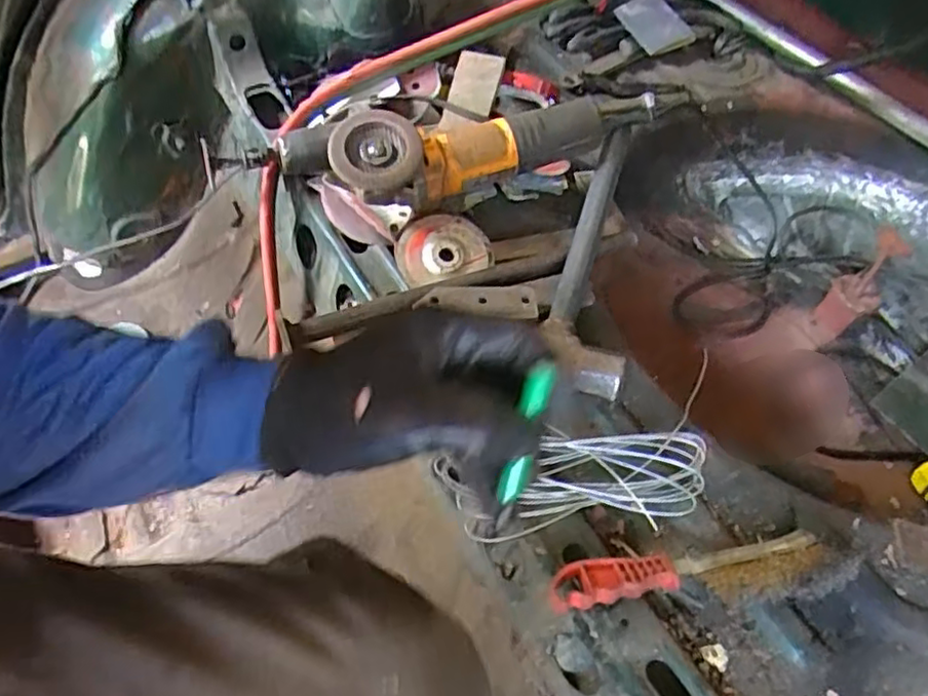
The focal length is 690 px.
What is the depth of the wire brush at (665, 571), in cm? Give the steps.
Edges: (549, 591), (816, 538)
Real span parallel to the image plane ~ 20.1 cm
Span in the image = sqrt((816 - 549)**2 + (591 - 538)**2) = 272 px
Depth = focal length * real span / span in the image = 690 * 20.1 / 272 = 51.0 cm
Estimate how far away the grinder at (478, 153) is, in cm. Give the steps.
Edges: (328, 155), (600, 141)
Real span parallel to the image plane ~ 27.3 cm
Span in the image = sqrt((600 - 328)**2 + (155 - 141)**2) = 272 px
Depth = focal length * real span / span in the image = 690 * 27.3 / 272 = 69.3 cm
